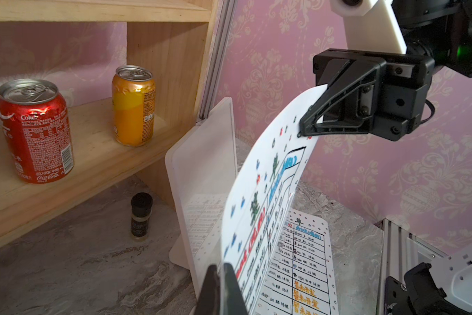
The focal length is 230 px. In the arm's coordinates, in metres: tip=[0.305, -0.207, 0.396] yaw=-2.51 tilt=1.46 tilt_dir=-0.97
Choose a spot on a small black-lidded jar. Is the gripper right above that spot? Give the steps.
Small black-lidded jar: at (141, 201)
Going straight down, the gripper lands at: (220, 274)
Offset right in the image ≈ -0.096 m
Offset up in the image ≈ 0.268 m
Image right, in the arm's axes = (cos(yaw), sin(yaw)) = (cos(-2.51), sin(-2.51)) = (-0.807, -0.590)
Image up, in the arm's axes = (-sin(yaw), cos(yaw)) = (0.590, -0.807)
Move = offset right · image right + offset up · image up = -0.096 · (-0.807, -0.590) + 0.268 · (0.590, -0.807) = (0.236, -0.160) m
New position = tip + move = (0.305, -0.207) + (0.236, -0.160) = (0.541, -0.367) m
Distance to move = √(0.236² + (-0.160)²) = 0.285 m
Lined up (within 0.02 m)? 0.285 ≥ 0.02, so no
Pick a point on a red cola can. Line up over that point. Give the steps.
Red cola can: at (32, 112)
Going straight down, the gripper lands at: (220, 274)
Offset right in the image ≈ -0.191 m
Offset up in the image ≈ 0.172 m
Image right, in the arm's axes = (cos(yaw), sin(yaw)) = (cos(-2.51), sin(-2.51)) = (-0.807, -0.590)
Image up, in the arm's axes = (-sin(yaw), cos(yaw)) = (0.590, -0.807)
Move = offset right · image right + offset up · image up = -0.191 · (-0.807, -0.590) + 0.172 · (0.590, -0.807) = (0.256, -0.026) m
New position = tip + move = (0.305, -0.207) + (0.256, -0.026) = (0.561, -0.233) m
Distance to move = √(0.256² + (-0.026)²) = 0.257 m
Lined up to begin with (within 0.02 m)? 0.257 ≥ 0.02, so no
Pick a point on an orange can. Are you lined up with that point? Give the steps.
Orange can: at (134, 86)
Going straight down, the gripper lands at: (220, 274)
Offset right in the image ≈ -0.116 m
Offset up in the image ≈ 0.273 m
Image right, in the arm's axes = (cos(yaw), sin(yaw)) = (cos(-2.51), sin(-2.51)) = (-0.807, -0.590)
Image up, in the arm's axes = (-sin(yaw), cos(yaw)) = (0.590, -0.807)
Move = offset right · image right + offset up · image up = -0.116 · (-0.807, -0.590) + 0.273 · (0.590, -0.807) = (0.255, -0.152) m
New position = tip + move = (0.305, -0.207) + (0.255, -0.152) = (0.560, -0.359) m
Distance to move = √(0.255² + (-0.152)²) = 0.297 m
Lined up (within 0.02 m)? 0.297 ≥ 0.02, so no
